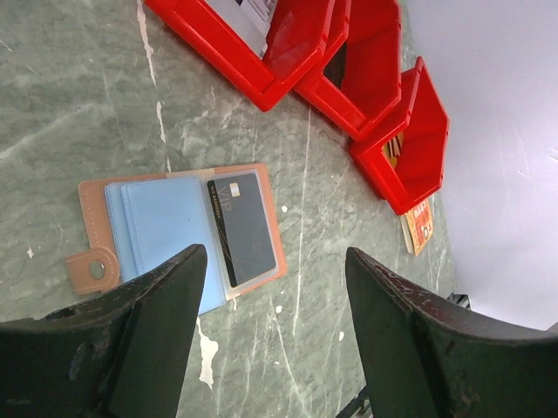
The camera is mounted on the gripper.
Measured at the fingertips, my distance to the black VIP card at (237, 202) is 0.14 m.
